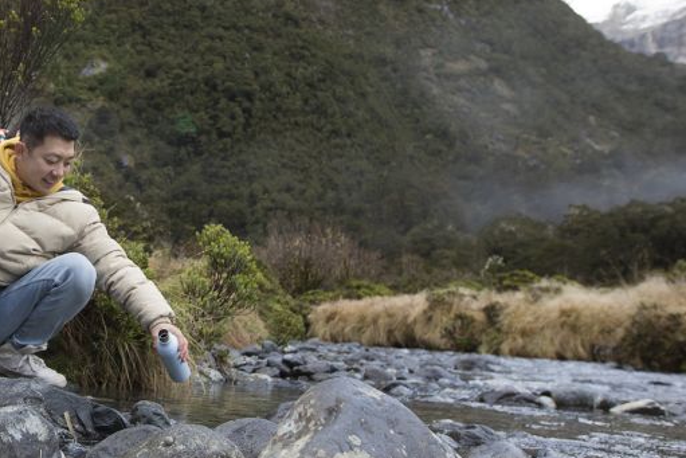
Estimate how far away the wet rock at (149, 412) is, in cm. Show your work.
Edge pixels: (130, 415), (173, 421)
True span ≈ 21.9 cm
Apparent span = √((173 − 130)² + (421 − 415)²) = 43 px
Focal length ≈ 830 px
Distance from the camera = focal length × true span / apparent span = 830 × 21.9 / 43 = 422.7 cm
